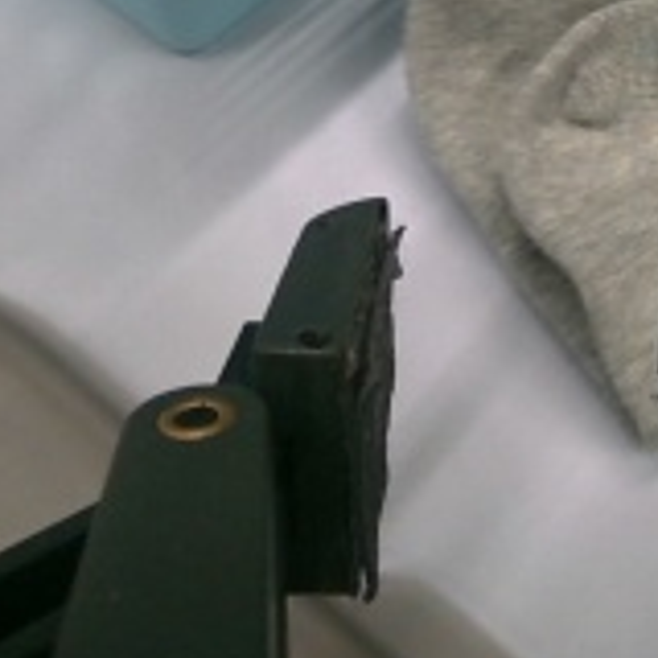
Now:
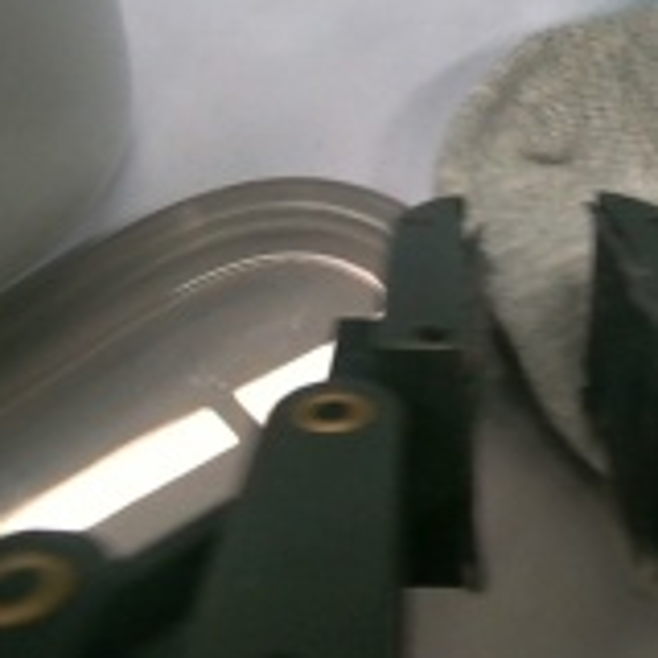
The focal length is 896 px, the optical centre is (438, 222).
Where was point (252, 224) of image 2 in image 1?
out of view
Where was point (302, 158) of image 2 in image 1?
out of view
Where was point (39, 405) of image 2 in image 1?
out of view
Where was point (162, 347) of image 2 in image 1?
out of view
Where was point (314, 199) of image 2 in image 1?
out of view
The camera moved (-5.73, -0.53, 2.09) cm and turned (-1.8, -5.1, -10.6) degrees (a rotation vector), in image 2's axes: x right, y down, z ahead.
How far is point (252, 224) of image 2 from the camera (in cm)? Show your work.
In image 1: out of view, so can't triangulate
Depth ≈ 12.5 cm
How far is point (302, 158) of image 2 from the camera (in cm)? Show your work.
In image 1: out of view, so can't triangulate
Depth ≈ 13.5 cm
